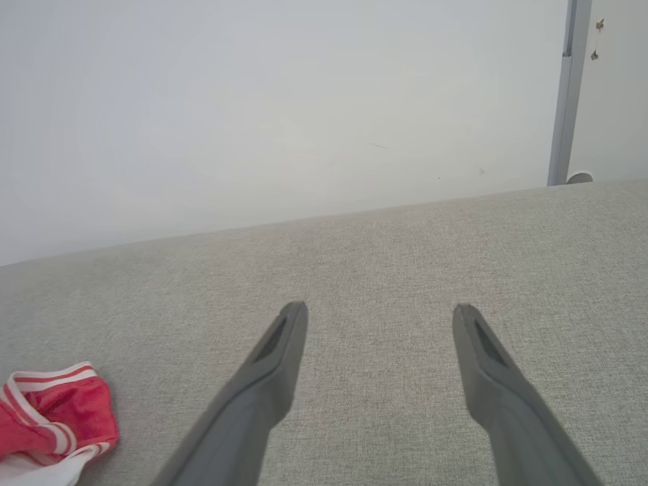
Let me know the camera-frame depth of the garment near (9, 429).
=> roughly 211 mm
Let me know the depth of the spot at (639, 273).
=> roughly 249 mm
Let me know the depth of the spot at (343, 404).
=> roughly 228 mm
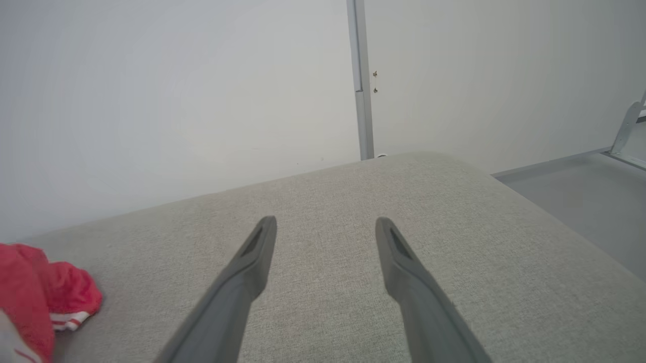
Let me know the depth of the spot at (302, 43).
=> roughly 529 mm
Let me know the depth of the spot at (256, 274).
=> roughly 83 mm
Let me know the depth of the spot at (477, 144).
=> roughly 798 mm
